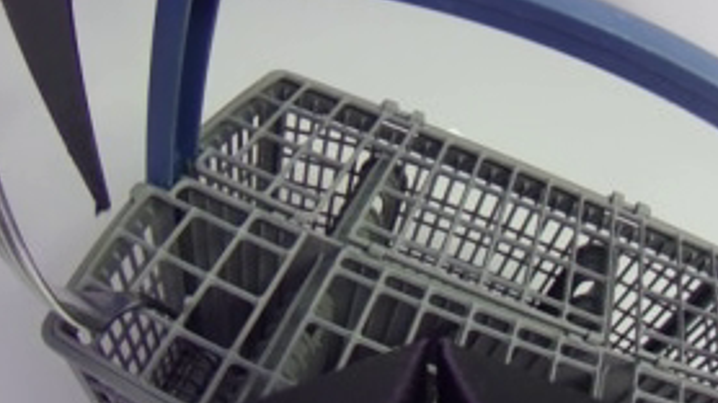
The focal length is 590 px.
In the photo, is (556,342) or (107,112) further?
(107,112)

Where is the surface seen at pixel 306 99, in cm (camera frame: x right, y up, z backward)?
(-2.2, 4.1, -23.3)

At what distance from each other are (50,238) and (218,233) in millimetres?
188

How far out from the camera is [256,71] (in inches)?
17.62

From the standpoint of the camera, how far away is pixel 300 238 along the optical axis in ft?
0.567

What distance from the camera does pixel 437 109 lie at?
45.0 cm

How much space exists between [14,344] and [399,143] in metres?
0.220

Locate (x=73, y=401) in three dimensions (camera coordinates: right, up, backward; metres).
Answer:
(-0.139, -0.094, -0.247)

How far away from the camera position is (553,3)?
108mm

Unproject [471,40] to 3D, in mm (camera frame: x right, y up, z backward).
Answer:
(105, 154, -538)

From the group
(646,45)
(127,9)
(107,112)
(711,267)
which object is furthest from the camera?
(127,9)

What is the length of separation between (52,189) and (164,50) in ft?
0.764

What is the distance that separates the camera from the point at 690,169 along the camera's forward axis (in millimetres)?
460

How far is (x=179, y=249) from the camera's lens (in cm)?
17.3

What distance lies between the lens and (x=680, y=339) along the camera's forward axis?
0.566ft

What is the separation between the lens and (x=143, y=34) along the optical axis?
1.507 ft

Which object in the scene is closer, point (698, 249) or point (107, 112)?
point (698, 249)

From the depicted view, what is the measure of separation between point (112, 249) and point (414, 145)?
12.2 centimetres

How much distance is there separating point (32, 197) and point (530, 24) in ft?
1.061

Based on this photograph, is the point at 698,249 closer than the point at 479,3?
No

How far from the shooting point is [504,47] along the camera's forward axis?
0.541 meters

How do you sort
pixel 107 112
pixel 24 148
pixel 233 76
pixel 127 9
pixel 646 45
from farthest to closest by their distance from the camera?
1. pixel 127 9
2. pixel 233 76
3. pixel 107 112
4. pixel 24 148
5. pixel 646 45

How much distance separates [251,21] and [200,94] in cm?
35.3
